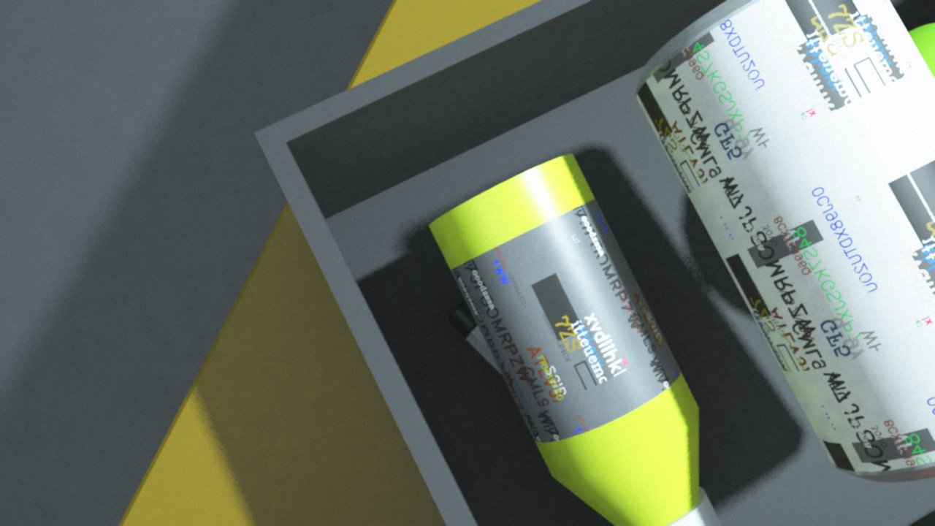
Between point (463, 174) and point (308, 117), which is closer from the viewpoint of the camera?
point (308, 117)

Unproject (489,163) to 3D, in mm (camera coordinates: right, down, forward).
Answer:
(8, -37, 309)

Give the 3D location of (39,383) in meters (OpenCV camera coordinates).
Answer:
(-0.504, 0.142, 0.979)

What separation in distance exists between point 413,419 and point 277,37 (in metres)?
0.97

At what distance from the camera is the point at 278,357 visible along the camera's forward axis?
29.3 cm

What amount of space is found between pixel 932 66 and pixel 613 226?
0.367 ft

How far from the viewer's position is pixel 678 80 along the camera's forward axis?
0.681 feet

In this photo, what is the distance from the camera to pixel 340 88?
3.538ft

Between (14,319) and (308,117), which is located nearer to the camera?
(308,117)

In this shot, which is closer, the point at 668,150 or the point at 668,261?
the point at 668,150

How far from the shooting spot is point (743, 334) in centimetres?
29.4

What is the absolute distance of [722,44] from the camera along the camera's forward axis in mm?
198

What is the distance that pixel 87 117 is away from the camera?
3.489 ft

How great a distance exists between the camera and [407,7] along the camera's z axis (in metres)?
0.33

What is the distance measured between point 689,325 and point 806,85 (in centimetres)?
12.1

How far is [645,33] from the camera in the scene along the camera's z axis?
29.0 cm

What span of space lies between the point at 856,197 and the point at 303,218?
0.456 ft
